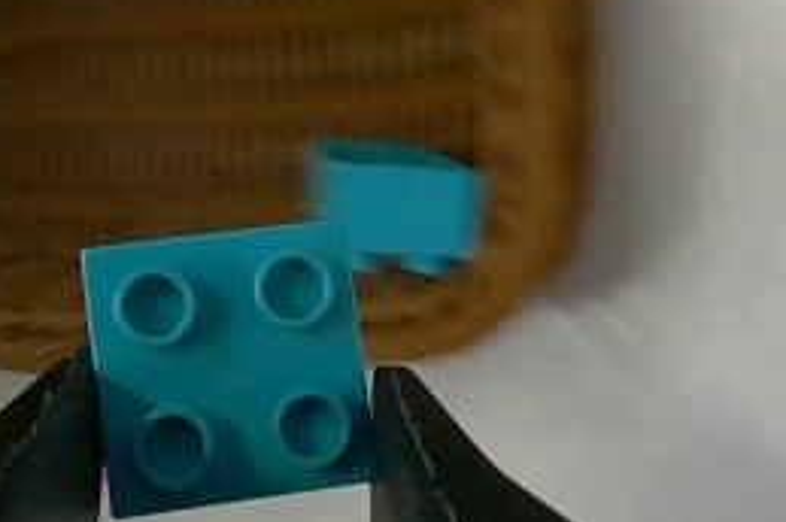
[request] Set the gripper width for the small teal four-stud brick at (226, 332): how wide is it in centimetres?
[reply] 3.1 cm
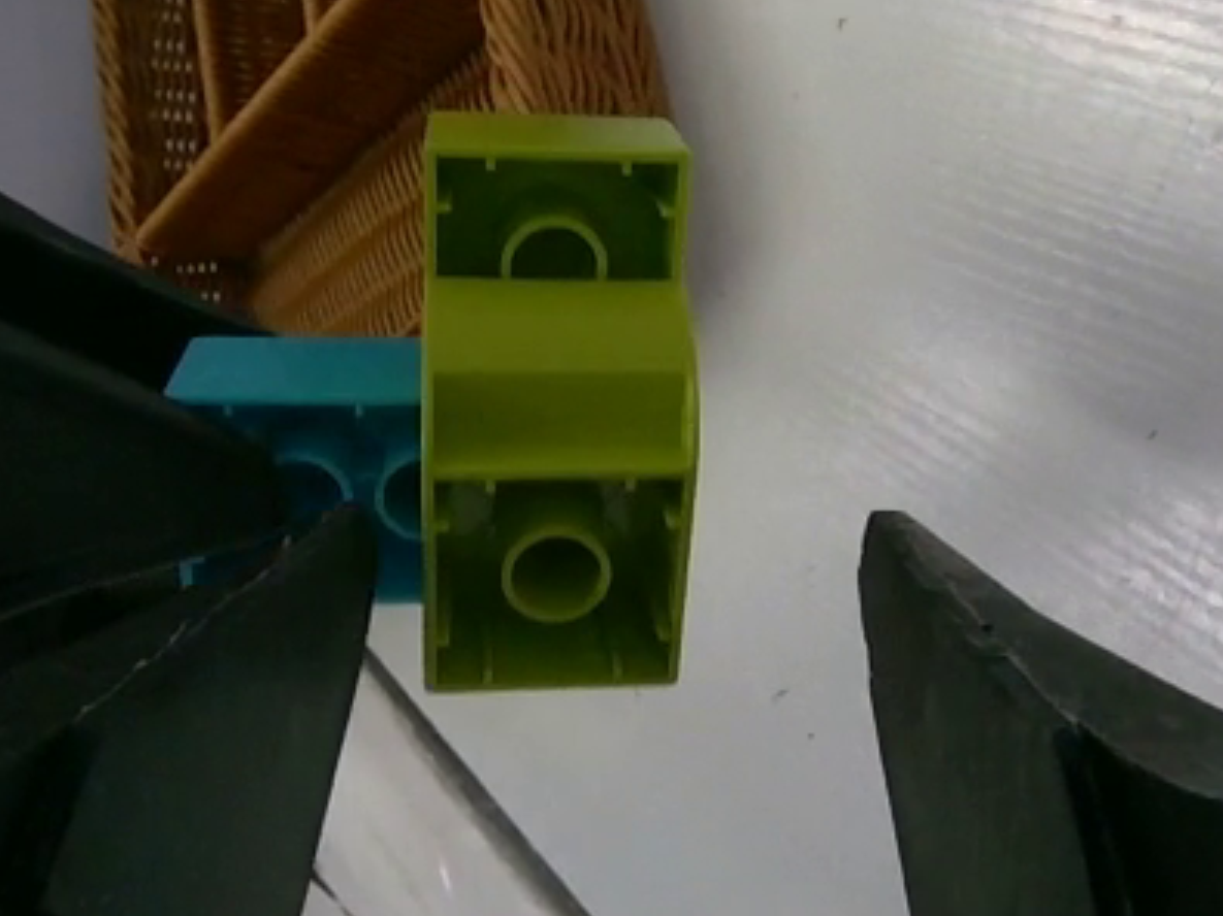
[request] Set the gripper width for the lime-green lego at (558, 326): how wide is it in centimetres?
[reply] 3.0 cm
